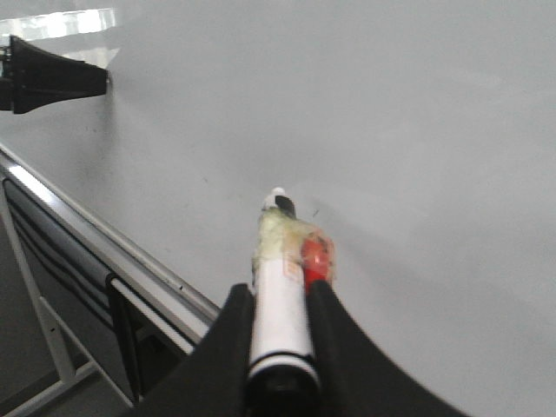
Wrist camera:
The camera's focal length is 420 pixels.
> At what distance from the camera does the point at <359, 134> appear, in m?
0.212 m.
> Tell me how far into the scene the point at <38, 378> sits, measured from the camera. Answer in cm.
115.0 cm.
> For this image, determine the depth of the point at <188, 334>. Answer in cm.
45.0 cm.
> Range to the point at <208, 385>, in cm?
6.9 cm.
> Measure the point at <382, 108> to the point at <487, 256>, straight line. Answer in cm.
8.1 cm.
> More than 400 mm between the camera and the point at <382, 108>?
No.
